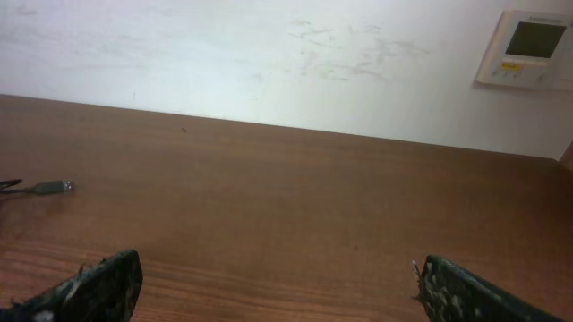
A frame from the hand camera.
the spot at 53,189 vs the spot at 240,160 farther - The spot at 240,160.
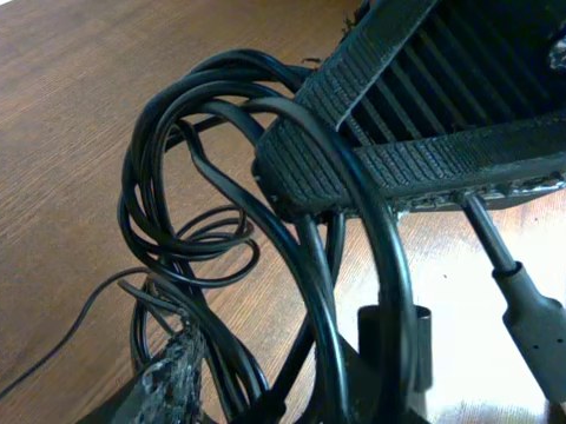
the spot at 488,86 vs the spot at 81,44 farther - The spot at 81,44.
